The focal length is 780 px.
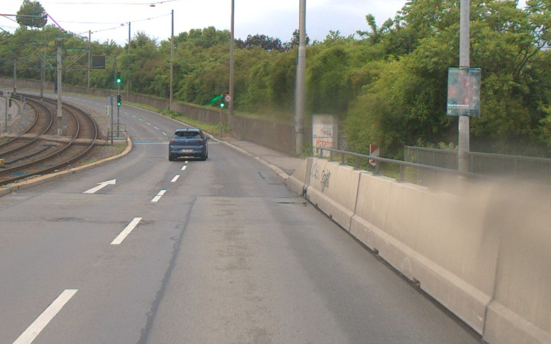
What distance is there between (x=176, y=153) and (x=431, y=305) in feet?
96.3

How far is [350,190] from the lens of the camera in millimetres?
12921

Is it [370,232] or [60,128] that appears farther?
[60,128]

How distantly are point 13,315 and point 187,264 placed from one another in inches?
104

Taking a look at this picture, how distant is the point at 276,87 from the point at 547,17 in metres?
30.0

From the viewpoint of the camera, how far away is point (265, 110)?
59.8 meters

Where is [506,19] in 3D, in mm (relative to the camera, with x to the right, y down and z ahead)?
(6354, -4003, 21400)

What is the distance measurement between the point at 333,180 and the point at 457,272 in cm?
787

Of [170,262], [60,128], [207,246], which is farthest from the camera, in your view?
[60,128]

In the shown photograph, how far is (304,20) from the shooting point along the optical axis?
37.7 m

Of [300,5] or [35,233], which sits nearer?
[35,233]

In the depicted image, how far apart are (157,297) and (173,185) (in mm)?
13838

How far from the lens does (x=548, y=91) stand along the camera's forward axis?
22368mm

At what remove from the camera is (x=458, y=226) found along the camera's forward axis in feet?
23.5

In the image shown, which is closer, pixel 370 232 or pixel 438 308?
pixel 438 308

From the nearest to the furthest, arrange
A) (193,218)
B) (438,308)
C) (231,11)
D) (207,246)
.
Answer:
(438,308), (207,246), (193,218), (231,11)

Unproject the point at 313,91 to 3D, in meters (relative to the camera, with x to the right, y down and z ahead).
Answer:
(2.01, -4.06, 40.88)

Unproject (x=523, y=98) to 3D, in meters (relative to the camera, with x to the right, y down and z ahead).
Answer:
(7.79, -2.22, 24.60)

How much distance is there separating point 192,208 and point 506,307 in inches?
398

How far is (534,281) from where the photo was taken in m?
5.41

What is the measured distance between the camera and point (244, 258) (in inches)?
369

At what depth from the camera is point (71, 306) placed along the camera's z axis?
22.0ft

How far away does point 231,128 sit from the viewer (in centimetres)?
6445
